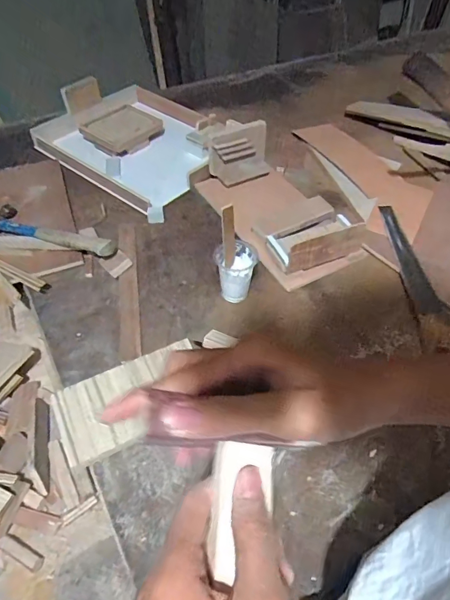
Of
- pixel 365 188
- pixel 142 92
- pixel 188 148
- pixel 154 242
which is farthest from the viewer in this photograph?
pixel 142 92

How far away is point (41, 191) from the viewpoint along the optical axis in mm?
912

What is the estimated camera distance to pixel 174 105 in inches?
45.05

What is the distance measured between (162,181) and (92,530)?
74.5 centimetres

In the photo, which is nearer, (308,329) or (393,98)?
(308,329)

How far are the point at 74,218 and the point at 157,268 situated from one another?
231mm

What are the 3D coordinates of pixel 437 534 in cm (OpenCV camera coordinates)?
(16.3, 18.0, 31.9)

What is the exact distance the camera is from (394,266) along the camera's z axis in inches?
30.37

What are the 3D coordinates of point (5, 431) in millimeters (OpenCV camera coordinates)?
(-323, 193, 637)

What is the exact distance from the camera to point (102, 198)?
0.920 meters

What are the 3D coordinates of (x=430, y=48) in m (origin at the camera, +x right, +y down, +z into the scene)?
(0.720, -0.882, 1.461)

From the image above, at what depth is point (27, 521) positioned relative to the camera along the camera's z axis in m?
0.555

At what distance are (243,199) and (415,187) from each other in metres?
0.380

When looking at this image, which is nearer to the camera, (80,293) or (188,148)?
(80,293)

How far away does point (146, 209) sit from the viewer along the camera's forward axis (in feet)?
2.860

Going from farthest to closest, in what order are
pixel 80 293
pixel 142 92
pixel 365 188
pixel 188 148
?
pixel 142 92 → pixel 188 148 → pixel 365 188 → pixel 80 293

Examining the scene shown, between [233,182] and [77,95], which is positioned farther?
[77,95]

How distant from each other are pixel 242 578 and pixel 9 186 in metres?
0.955

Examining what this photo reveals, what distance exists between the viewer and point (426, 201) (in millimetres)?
884

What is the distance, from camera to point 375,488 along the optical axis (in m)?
0.523

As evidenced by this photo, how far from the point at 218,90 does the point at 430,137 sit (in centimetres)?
61.9

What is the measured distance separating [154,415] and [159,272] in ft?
1.910

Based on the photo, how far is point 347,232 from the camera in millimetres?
726
